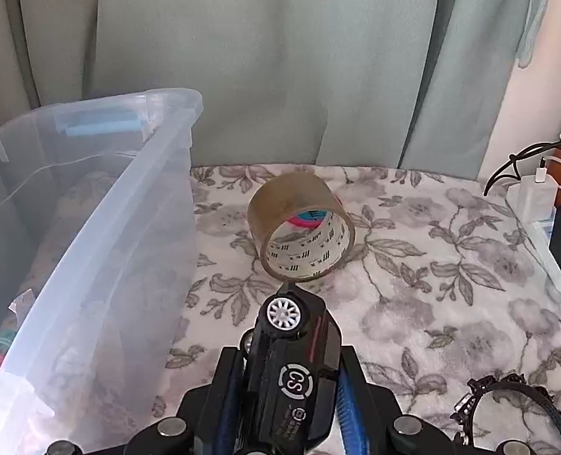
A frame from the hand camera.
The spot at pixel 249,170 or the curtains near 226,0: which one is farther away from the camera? The spot at pixel 249,170 is further.
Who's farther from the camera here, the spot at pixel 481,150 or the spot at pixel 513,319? The spot at pixel 481,150, it's more distant.
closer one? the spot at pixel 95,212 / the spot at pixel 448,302 Should be the spot at pixel 95,212.
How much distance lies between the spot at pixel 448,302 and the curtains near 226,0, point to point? approx 36.7 centimetres
